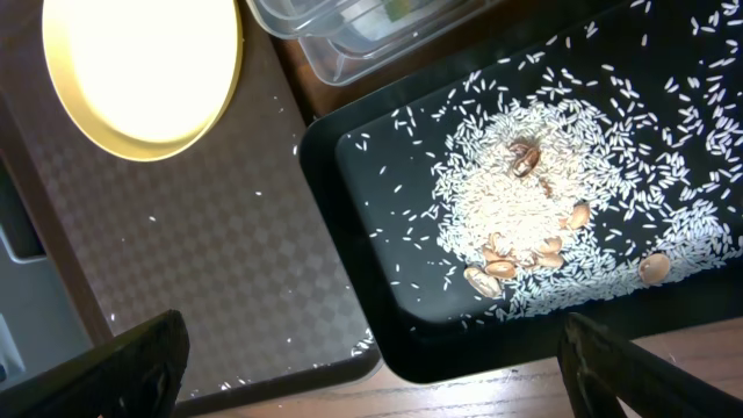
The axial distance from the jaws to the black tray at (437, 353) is 13.3 centimeters.
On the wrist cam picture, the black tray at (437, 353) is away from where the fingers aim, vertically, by 13.9 centimeters down.
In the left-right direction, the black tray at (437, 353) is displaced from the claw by 4.9 centimeters to the right.
